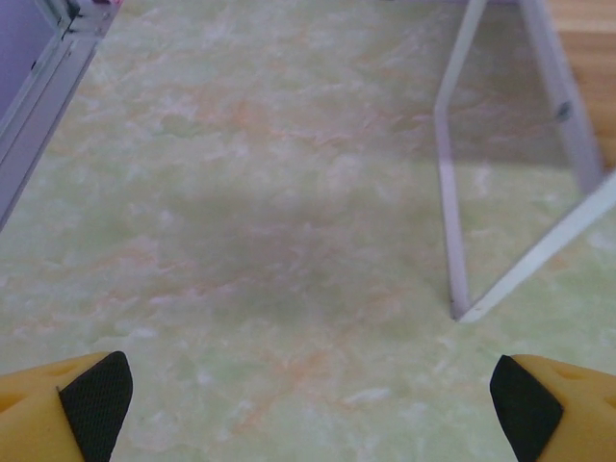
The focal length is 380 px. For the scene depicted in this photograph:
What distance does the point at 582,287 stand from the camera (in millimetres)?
275

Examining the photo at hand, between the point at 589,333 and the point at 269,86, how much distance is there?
338mm

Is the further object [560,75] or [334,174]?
[334,174]

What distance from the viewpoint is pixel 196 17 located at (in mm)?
431

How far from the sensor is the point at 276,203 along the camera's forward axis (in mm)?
313

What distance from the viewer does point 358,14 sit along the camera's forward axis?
42.7 centimetres

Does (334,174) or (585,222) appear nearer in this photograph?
(585,222)

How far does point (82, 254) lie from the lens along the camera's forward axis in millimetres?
293

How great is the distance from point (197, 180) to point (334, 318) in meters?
0.17

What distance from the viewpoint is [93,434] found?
0.08 m

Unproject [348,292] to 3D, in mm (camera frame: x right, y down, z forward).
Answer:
(30, 45, 276)

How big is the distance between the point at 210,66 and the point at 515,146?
0.31m

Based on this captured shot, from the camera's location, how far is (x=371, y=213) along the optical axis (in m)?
0.31

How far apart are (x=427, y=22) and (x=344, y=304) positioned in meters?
0.34

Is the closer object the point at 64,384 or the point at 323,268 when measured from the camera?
the point at 64,384

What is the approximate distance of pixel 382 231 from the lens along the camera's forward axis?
29.9cm

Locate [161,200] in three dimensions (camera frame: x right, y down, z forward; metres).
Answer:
(-0.123, -0.025, 0.316)
